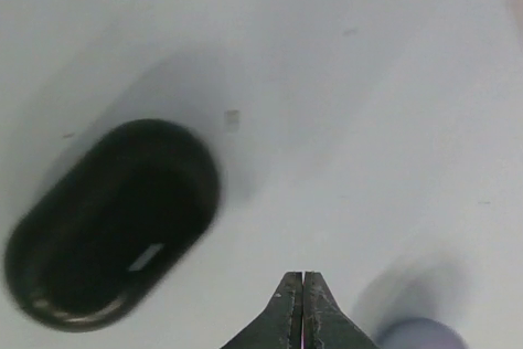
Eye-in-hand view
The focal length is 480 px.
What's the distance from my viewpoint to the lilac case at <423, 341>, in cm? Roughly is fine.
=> 20 cm
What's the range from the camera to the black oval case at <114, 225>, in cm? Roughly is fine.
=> 13 cm
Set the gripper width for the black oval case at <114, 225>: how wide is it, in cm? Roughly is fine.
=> 4 cm
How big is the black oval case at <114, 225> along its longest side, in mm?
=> 66 mm
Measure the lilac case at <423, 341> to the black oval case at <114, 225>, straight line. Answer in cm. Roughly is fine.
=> 13 cm
